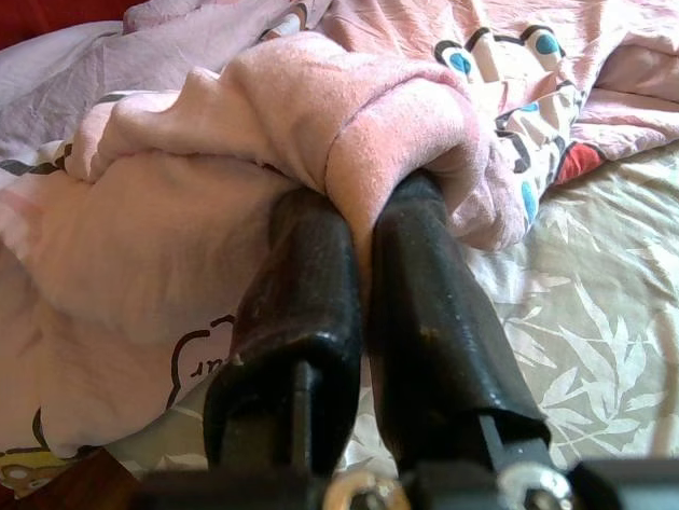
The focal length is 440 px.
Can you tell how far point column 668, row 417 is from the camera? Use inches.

The estimated depth of point column 668, row 417 from the camera is 12.6 in.

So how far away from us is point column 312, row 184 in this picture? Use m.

Measured from the camera, point column 312, row 184 is 0.077 m away.

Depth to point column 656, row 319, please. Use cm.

The z-distance from the camera to point column 656, row 319 is 35.8 cm.

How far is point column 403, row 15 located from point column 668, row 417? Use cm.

distance from point column 403, row 15 to point column 668, row 417 is roughly 46.5 cm

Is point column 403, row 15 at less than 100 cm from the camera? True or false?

true

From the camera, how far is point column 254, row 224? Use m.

From where the picture was taken, point column 254, row 224 is about 0.095 m away.

